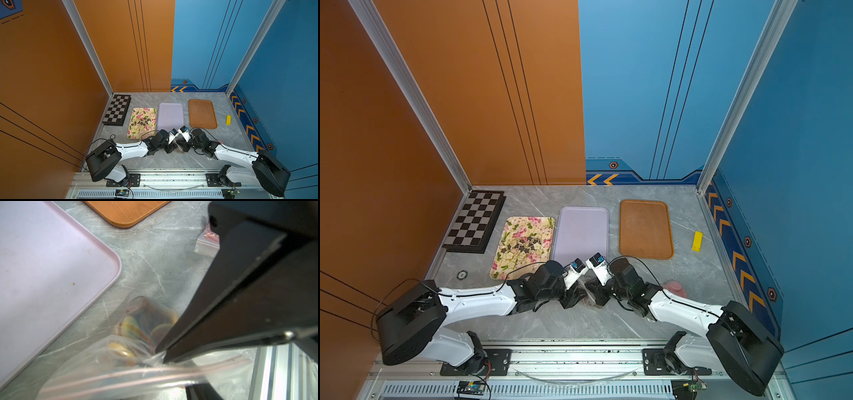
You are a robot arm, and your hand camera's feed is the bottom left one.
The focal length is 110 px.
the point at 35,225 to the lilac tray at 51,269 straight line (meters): 0.087
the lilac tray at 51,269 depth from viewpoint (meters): 0.159
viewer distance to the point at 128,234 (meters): 0.213
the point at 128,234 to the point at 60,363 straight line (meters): 0.210
